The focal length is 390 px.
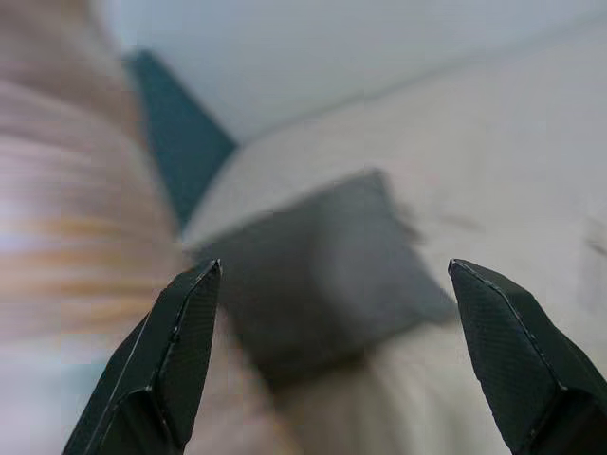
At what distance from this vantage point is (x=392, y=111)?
932mm

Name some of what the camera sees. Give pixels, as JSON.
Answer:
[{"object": "grey cushion", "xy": [321, 274]}]

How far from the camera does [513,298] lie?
3.29 inches

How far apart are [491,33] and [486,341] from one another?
90.5 centimetres

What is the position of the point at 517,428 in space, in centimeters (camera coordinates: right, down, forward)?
(4.3, 4.2, 7.8)

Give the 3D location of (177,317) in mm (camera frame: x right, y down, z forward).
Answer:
(-26, 19, 79)

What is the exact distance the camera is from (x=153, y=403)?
2.67 inches

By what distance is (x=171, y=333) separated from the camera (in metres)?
0.075

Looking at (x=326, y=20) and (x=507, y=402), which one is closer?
(x=507, y=402)

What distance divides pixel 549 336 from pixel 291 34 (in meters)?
0.912

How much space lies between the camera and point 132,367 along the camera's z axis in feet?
0.228

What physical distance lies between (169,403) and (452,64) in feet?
3.058

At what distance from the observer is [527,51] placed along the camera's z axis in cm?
83.6

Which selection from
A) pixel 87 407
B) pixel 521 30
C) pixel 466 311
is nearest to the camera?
pixel 87 407

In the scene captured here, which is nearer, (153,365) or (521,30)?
(153,365)

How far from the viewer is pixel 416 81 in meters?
0.914

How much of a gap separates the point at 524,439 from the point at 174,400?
0.069 m

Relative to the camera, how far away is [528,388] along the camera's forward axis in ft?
0.243
